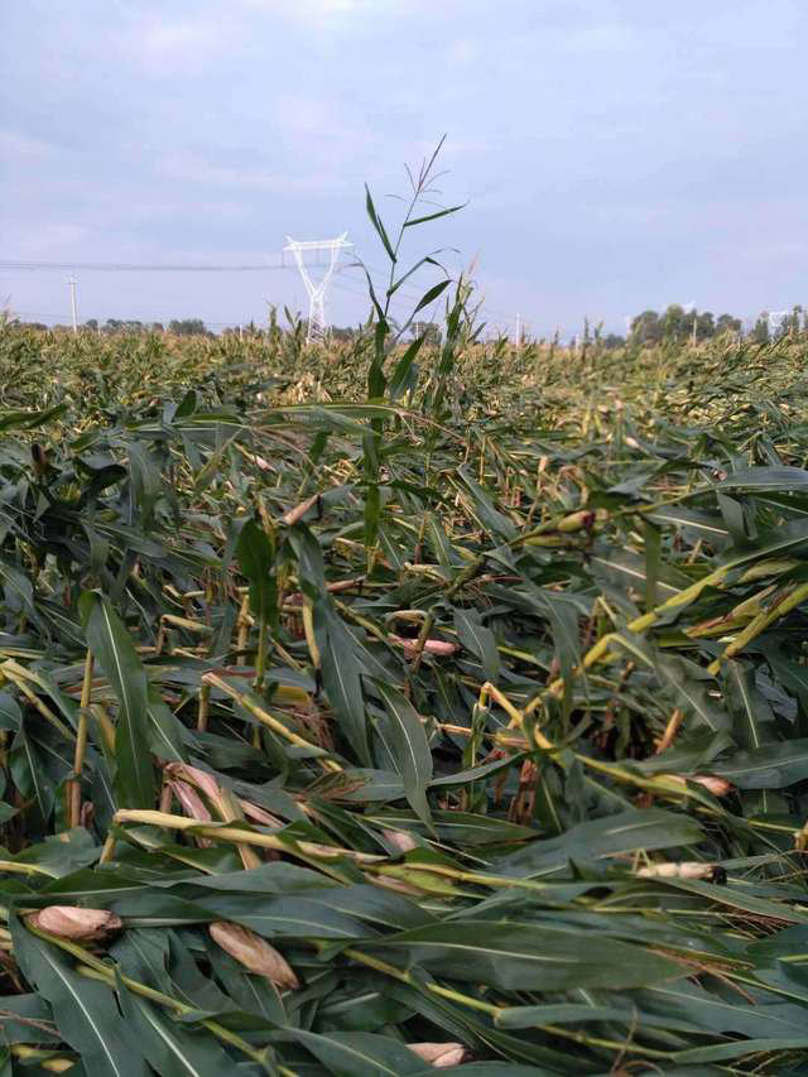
Prompt: Camera-to-green leaf seen at x=530, y=956 range in metres? Digits only.
Response: 2.4

